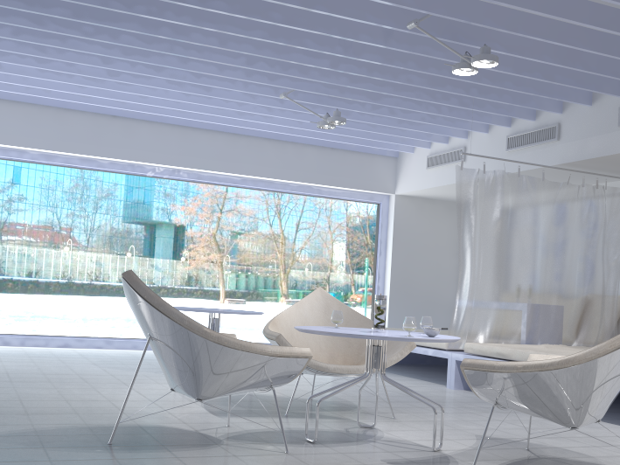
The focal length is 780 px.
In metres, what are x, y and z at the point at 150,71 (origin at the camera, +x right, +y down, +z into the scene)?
(-1.33, -1.35, 6.52)

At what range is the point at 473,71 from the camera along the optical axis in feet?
17.1

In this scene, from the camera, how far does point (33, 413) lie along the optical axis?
393 centimetres

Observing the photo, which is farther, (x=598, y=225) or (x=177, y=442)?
(x=598, y=225)

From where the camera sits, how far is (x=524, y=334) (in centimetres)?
669

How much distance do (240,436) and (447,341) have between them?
3.54 feet

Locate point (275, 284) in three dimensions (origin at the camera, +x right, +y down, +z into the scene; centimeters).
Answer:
(-47, 72, 1072)

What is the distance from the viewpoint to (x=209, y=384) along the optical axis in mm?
3269

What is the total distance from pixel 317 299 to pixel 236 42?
6.63 feet

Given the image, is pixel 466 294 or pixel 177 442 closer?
pixel 177 442

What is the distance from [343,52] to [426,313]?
472 centimetres

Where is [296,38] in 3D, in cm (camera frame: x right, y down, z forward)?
(-9, -138, 555)

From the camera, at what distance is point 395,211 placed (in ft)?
31.2

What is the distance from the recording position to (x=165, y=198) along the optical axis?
10136 millimetres

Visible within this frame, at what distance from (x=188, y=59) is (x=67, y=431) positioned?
3613 mm

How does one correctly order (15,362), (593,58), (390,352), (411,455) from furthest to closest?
(15,362), (593,58), (390,352), (411,455)

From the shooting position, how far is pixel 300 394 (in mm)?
5397

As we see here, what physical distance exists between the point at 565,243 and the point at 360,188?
2968mm

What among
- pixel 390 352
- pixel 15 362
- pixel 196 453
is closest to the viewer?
pixel 196 453

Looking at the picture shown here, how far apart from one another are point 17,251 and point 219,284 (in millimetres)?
2609

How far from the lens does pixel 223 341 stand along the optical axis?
10.3 feet

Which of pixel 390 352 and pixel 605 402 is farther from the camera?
pixel 390 352

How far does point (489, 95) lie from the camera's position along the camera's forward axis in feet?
21.9
